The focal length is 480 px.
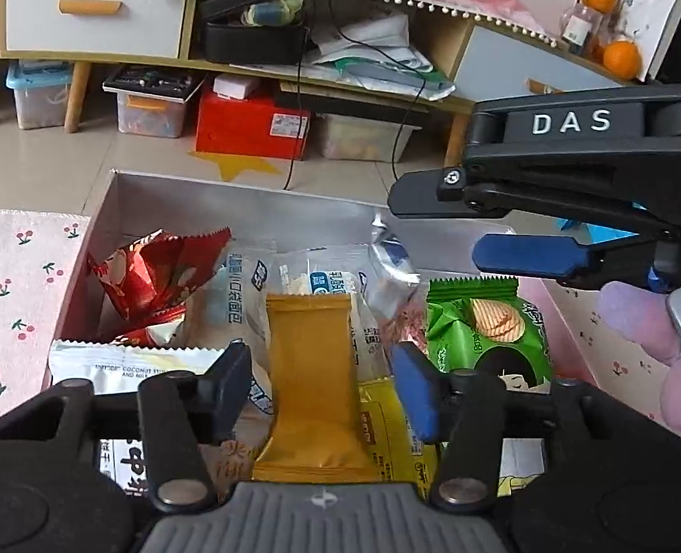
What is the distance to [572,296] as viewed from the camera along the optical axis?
343 millimetres

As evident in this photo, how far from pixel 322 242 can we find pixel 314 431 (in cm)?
14.0

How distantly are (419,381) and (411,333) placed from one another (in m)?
0.110

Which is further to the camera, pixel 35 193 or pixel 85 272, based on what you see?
pixel 35 193

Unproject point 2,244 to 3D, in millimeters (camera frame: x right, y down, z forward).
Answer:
(-191, -15, 220)

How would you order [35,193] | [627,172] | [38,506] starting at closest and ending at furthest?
[38,506]
[627,172]
[35,193]

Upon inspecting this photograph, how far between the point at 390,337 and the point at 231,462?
0.342 ft

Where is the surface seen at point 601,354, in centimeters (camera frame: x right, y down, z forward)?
(18.7, 5.8, 30.2)

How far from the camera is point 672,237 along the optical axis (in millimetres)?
114

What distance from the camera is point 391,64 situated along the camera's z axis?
839 millimetres

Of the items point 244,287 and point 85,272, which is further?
point 244,287

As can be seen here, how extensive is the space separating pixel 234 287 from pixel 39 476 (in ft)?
0.541

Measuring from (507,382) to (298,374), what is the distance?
0.263ft

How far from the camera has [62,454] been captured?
0.206 ft

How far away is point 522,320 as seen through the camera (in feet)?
0.629

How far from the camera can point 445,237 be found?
29.4 cm

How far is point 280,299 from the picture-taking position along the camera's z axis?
8.42 inches

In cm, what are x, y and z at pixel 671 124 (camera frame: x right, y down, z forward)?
(7.4, -3.2, 8.3)

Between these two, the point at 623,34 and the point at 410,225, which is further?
the point at 623,34

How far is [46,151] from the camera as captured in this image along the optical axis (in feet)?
2.596

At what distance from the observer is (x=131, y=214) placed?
234mm

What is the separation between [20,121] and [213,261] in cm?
91.8

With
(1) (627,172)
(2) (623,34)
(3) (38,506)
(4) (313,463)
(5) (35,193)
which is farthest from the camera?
(2) (623,34)
